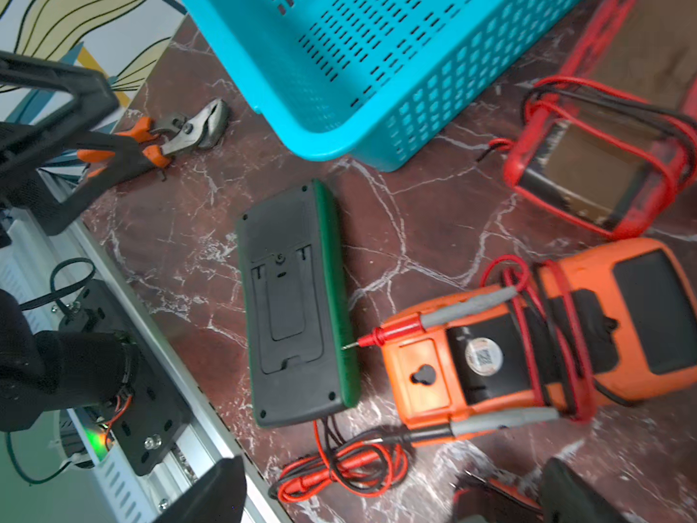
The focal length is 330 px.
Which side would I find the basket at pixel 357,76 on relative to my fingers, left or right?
Left.
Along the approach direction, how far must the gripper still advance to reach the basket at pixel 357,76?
About 11.0 inches.
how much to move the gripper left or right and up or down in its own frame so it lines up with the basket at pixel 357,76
Left 1.2 inches / up 4.5 inches.
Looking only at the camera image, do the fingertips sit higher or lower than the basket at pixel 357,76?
Lower.
